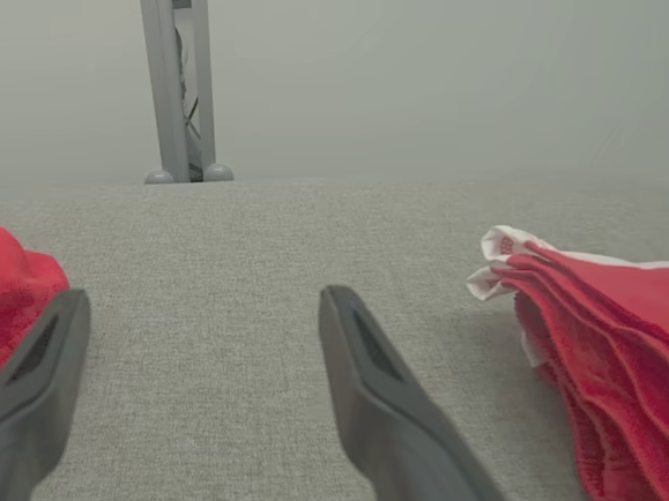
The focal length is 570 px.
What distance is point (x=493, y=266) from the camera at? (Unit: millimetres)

Roughly 249 mm.

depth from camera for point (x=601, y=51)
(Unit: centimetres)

Roughly 70.5 cm.

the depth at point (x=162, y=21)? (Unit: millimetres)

Roughly 605 mm.

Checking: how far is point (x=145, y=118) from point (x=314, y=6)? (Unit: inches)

Roughly 9.0 in.

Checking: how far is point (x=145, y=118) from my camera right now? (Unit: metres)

Roughly 0.652 m.

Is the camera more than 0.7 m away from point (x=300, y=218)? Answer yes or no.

No.

